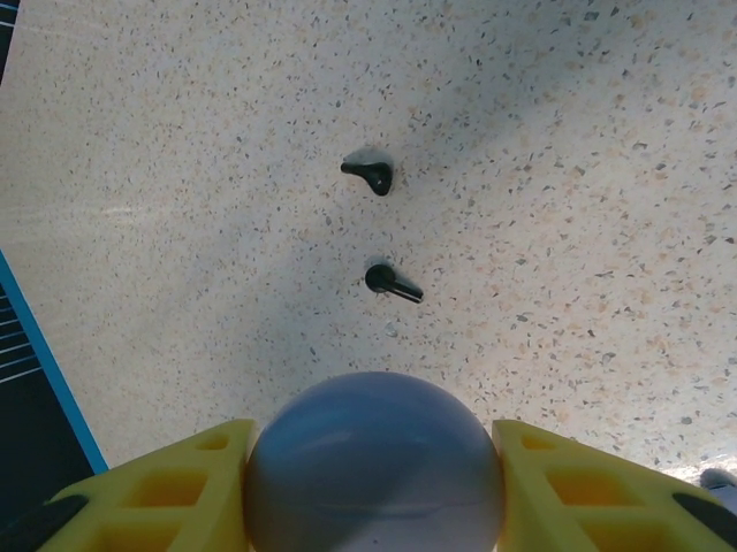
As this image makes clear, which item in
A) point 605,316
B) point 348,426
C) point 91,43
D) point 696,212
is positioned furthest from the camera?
point 91,43

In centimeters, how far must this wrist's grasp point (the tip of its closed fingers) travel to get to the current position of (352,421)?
2.2

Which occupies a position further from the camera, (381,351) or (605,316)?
(381,351)

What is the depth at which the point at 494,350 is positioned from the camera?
0.22m

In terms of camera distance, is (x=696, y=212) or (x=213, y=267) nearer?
(x=696, y=212)

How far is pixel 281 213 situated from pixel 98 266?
0.25 m

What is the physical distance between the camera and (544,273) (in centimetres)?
19.7

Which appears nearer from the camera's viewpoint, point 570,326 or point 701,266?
point 701,266

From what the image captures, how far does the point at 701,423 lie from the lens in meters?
0.17

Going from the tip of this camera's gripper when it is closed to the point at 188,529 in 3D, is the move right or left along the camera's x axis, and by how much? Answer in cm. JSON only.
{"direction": "left", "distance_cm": 2.4}

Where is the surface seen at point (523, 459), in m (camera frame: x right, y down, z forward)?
(0.025, 0.029, 0.073)

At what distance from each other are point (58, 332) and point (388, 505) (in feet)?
1.88

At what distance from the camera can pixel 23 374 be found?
1.890 feet

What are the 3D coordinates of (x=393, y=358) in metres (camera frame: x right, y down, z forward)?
(0.013, 0.044, 0.253)

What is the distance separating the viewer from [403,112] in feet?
0.71

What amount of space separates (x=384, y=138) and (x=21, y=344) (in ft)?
2.01

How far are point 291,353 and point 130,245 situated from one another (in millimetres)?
191

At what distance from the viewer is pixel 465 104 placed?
20.0cm

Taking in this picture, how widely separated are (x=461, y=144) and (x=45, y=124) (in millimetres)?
418

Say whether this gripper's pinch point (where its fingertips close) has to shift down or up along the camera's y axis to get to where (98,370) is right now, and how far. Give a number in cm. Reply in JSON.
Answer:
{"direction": "down", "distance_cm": 6.2}

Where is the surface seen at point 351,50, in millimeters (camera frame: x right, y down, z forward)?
(-9, -116, 225)

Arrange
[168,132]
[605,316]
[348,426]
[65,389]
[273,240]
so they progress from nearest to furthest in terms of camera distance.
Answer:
[348,426], [605,316], [273,240], [168,132], [65,389]

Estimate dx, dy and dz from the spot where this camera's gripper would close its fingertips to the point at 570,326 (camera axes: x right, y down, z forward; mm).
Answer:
(86, -15, 103)

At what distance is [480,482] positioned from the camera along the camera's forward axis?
0.07 m

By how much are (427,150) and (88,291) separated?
396mm

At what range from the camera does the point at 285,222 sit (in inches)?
10.89

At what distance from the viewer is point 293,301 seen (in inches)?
11.33
